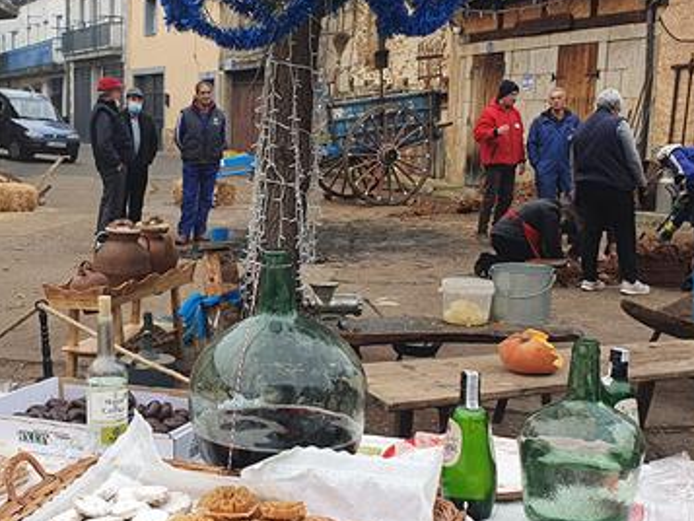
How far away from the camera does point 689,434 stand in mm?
5050

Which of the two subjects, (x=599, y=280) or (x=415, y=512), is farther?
(x=599, y=280)

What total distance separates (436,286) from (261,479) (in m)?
7.36

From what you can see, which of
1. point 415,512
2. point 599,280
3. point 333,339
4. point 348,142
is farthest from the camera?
point 348,142

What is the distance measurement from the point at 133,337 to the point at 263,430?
11.8 feet

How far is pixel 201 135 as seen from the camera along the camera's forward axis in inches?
413

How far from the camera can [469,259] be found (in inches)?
416

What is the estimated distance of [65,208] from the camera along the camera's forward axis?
49.8 feet

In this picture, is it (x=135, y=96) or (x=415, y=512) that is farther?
(x=135, y=96)

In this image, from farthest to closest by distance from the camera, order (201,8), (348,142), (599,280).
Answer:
(348,142) → (599,280) → (201,8)

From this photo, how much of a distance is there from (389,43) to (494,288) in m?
15.2

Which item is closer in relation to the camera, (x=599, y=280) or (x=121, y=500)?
(x=121, y=500)

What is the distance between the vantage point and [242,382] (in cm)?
176

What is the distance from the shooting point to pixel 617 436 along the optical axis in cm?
165

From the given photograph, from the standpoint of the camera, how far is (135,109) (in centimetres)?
981

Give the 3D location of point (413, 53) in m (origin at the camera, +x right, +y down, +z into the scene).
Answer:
(1.21, -3.87, 19.27)

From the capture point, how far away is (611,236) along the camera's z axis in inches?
354

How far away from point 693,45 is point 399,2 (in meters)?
9.27

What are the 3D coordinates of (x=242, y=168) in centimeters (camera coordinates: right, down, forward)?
(-166, -144, 1564)

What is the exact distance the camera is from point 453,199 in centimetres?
1619

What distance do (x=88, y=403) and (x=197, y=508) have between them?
0.47 m

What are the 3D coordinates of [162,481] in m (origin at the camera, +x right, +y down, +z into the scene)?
(-0.31, 0.37, 1.64)

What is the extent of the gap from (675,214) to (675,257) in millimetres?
1728
